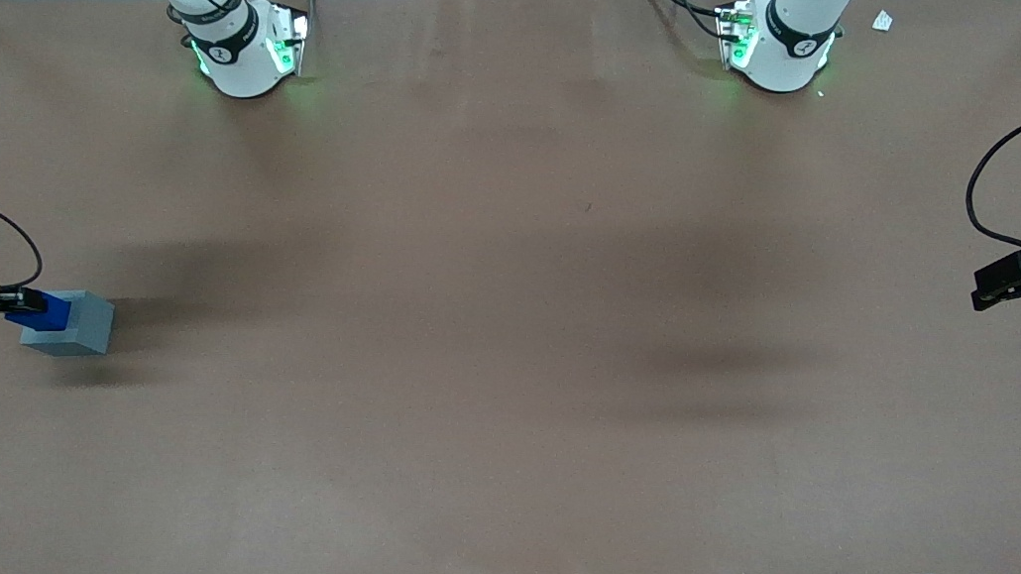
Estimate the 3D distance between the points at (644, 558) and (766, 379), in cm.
35.1
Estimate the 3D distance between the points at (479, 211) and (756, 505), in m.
0.673
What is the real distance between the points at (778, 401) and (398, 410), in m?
0.621
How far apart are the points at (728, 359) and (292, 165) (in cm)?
86.7
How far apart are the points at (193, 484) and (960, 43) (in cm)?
164.9
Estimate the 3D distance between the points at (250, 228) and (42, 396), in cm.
43.5
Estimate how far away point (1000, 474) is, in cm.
101.5
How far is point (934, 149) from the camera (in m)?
1.231
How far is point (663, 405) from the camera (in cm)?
106.6
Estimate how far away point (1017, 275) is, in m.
0.600
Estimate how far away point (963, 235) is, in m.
1.160
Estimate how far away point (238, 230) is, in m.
1.198
